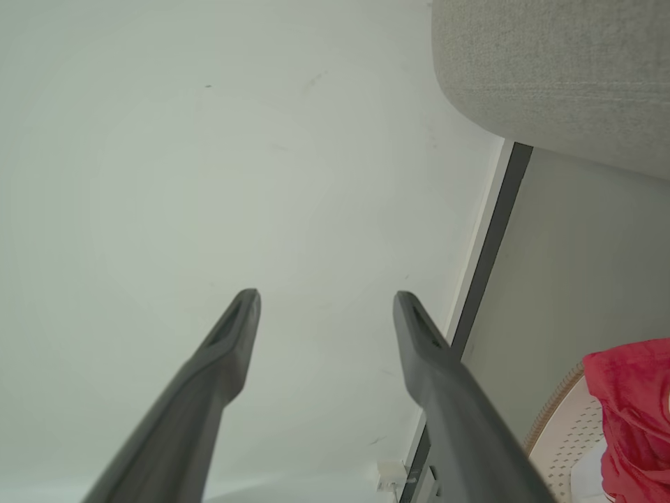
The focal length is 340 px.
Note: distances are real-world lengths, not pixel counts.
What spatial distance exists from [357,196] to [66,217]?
529 mm

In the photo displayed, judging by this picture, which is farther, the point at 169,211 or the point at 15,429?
the point at 15,429

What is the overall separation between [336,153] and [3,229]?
24.16 inches

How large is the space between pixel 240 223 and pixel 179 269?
15.6 centimetres

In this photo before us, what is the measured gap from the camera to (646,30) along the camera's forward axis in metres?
0.149

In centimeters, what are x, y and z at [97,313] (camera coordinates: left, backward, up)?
(49.0, -68.5, -12.6)

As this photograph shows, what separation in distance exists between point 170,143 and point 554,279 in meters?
0.707

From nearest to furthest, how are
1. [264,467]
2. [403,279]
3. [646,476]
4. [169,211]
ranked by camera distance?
[646,476]
[169,211]
[403,279]
[264,467]

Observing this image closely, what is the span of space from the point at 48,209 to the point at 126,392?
44.8 cm

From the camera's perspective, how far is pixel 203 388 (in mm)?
74

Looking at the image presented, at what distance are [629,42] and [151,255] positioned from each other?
27.80 inches

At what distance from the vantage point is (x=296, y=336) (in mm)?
783

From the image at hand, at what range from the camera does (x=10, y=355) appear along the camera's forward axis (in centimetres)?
68.9

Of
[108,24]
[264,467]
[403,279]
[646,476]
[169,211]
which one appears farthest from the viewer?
[264,467]

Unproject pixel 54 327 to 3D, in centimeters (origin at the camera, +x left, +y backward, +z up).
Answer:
(58.3, -68.1, -15.7)

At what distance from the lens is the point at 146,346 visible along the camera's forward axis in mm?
733

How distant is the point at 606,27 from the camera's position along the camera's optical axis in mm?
167

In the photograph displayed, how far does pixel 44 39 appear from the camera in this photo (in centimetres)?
50.0

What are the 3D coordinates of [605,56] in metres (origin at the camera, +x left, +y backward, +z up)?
(-0.135, -0.173, 0.097)

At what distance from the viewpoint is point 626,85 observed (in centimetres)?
17.0

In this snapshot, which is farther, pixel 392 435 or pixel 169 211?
pixel 392 435

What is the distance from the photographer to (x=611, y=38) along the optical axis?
0.545 ft

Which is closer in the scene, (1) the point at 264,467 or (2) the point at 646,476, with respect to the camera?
(2) the point at 646,476
